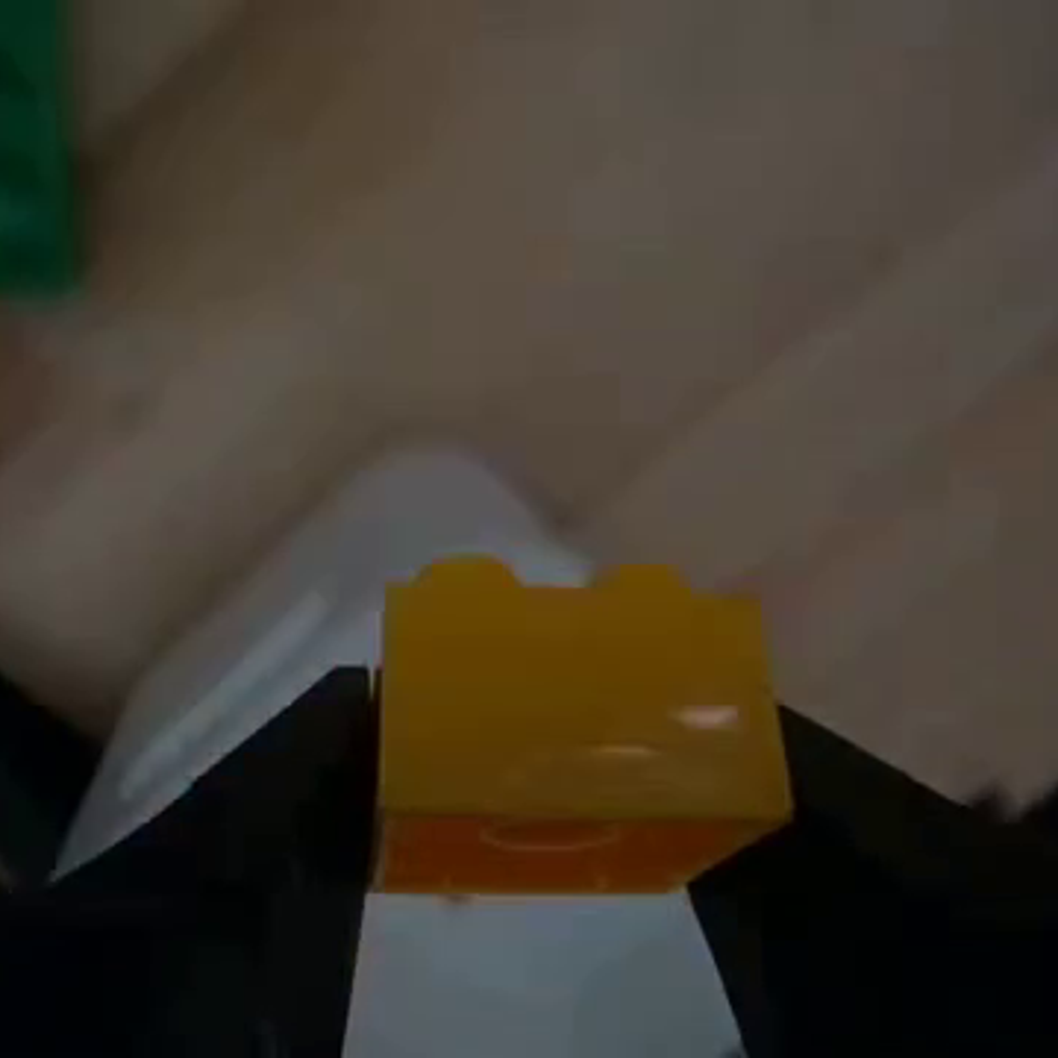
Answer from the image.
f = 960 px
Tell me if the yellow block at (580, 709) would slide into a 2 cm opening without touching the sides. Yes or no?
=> no
